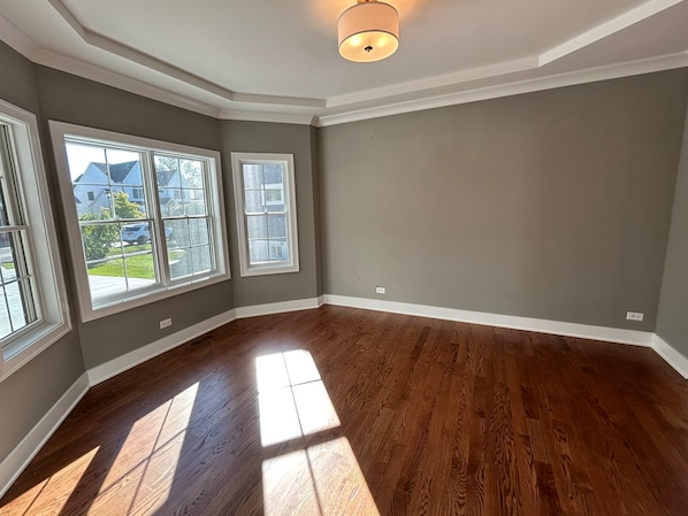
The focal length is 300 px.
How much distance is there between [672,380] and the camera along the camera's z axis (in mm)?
2511

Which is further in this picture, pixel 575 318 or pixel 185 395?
pixel 575 318

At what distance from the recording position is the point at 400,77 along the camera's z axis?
3.02 metres

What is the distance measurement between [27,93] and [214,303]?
8.18 feet

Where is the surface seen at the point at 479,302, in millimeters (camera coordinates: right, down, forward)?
(1636, 540, 3674)

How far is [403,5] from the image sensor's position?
6.26ft

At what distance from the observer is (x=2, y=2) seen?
1.60 meters

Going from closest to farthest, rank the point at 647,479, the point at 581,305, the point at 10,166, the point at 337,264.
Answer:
1. the point at 647,479
2. the point at 10,166
3. the point at 581,305
4. the point at 337,264

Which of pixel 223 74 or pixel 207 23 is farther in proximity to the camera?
pixel 223 74

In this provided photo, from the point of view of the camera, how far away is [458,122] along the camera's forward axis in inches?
136

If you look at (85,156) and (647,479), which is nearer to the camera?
(647,479)

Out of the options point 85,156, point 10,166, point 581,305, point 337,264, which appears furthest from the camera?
point 337,264

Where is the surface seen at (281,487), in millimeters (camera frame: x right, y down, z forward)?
(-339, 1231, 1617)

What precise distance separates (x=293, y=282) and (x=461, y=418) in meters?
2.76

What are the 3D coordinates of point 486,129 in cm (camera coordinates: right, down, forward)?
(158, -144, 334)

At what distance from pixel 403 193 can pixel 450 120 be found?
988 millimetres

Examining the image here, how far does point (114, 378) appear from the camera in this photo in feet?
8.78

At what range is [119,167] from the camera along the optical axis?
2.74 meters

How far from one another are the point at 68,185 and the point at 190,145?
4.19ft

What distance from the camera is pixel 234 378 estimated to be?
8.68 ft

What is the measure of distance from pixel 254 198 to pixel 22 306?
2.48 metres

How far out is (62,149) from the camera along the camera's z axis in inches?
89.5

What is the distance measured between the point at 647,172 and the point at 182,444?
447 centimetres
